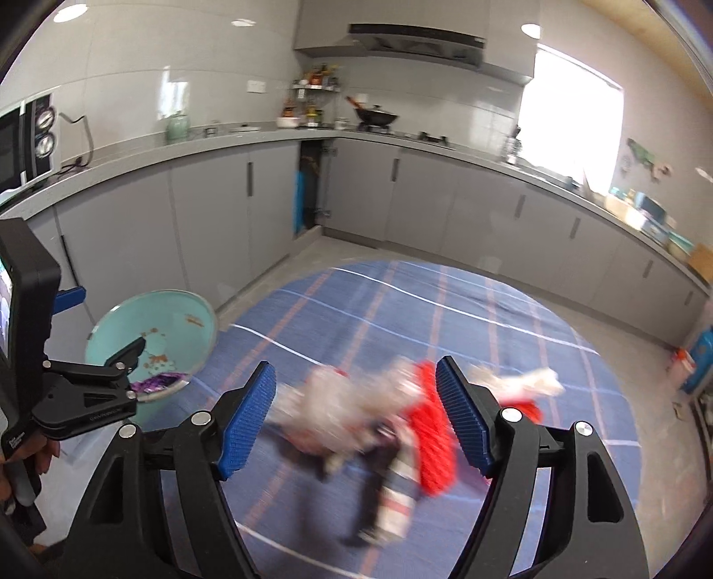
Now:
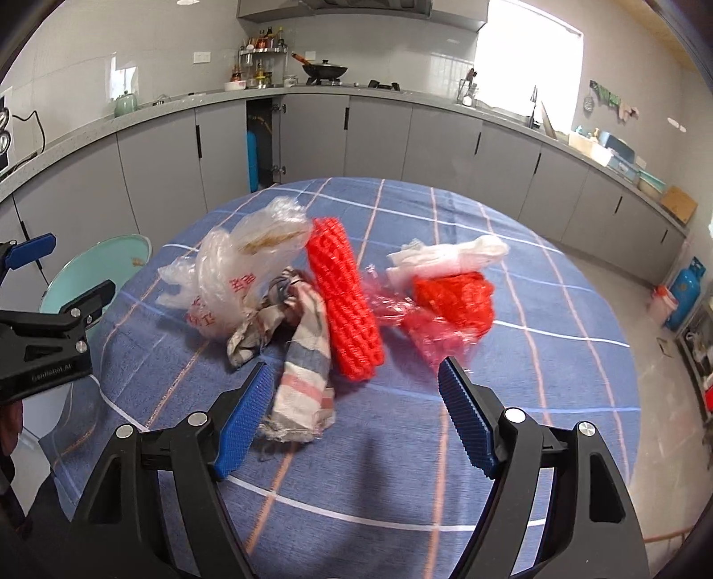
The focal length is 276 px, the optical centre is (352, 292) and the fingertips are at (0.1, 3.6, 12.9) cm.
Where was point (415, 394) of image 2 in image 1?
[470, 500]
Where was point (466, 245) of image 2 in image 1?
[527, 381]
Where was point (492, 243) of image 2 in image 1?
[549, 384]
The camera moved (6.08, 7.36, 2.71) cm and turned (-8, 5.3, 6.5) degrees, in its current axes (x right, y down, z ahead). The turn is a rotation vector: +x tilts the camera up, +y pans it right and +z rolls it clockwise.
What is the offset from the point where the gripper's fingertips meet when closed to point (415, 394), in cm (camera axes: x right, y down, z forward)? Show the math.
Same point in image 1: (470, 500)
Lens distortion: too large to triangulate
Estimated depth ~ 18.1 cm
Right of the camera ~ 4.5 cm
Down from the camera ~ 7.2 cm
From the fingertips = (right, down, depth) - fingertips = (4.5, 7.2, 18.1) - (0.1, 3.6, 12.9) = (4.4, 3.6, 5.2) cm
Between the fingers? no
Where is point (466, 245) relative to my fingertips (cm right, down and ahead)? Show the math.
Same point in image 1: (527, 381)
Lens distortion: too large to triangulate
Estimated depth ~ 21.6 cm
Right of the camera ~ 9.6 cm
Down from the camera ~ -3.9 cm
From the fingertips = (right, down, depth) - fingertips = (9.6, -3.9, 21.6) - (0.1, 3.6, 12.9) = (9.5, -7.5, 8.7) cm
Between the fingers? no
